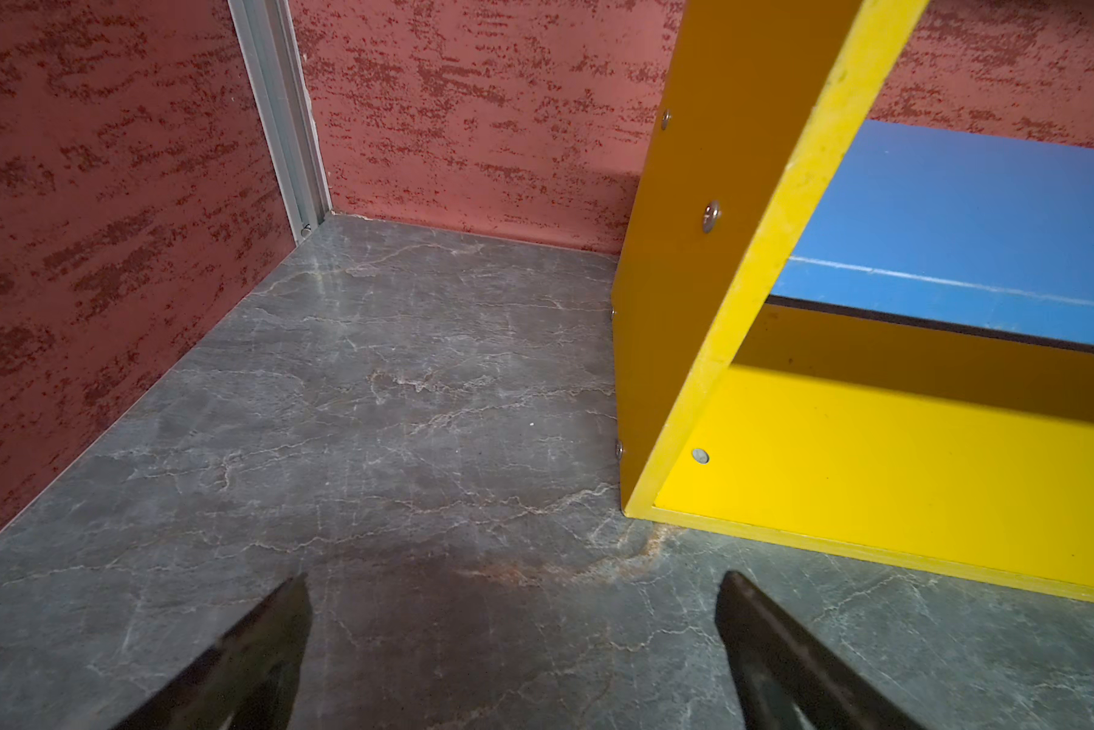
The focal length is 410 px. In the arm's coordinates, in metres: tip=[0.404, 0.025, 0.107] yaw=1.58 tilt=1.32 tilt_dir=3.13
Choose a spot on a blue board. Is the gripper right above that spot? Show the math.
Blue board: pixel (953, 229)
Going straight down, the gripper lands at: (491, 707)
Error right in the image ≈ 0.155 m
Error up in the image ≈ 0.099 m
Image right, in the arm's axes = (cos(yaw), sin(yaw)) = (cos(1.58), sin(1.58)) = (-0.009, 1.000)
Image up, in the arm's axes = (-sin(yaw), cos(yaw)) = (-1.000, -0.009)
Move = error right × image right + error up × image up = 0.155 × (-0.009, 1.000) + 0.099 × (-1.000, -0.009) = (-0.100, 0.154) m
New position = tip + move = (0.404, 0.025) + (-0.100, 0.154) = (0.304, 0.179) m
Length of the move = √((-0.100)² + 0.154²) = 0.184 m
Lined up (within 0.02 m)? 0.184 ≥ 0.02, so no
